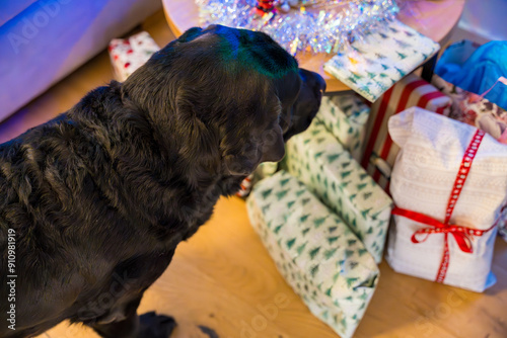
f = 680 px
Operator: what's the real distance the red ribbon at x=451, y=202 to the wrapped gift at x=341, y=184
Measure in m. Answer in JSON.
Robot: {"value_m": 0.19}
